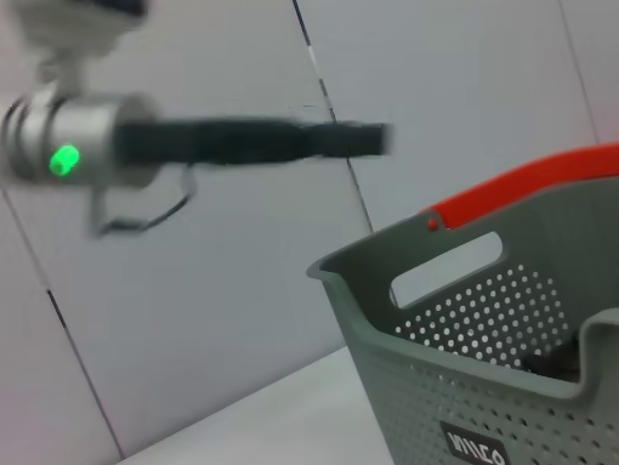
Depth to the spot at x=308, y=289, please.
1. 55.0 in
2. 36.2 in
2.
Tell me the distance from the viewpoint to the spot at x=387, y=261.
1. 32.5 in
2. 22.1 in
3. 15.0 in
2.
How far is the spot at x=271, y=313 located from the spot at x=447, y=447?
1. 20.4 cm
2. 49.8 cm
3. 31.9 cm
2.
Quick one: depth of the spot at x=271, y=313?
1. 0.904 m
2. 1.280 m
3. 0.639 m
1.
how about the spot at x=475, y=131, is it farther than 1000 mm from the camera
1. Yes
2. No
2.
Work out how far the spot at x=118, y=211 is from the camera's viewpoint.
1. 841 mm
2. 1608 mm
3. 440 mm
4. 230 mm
1.
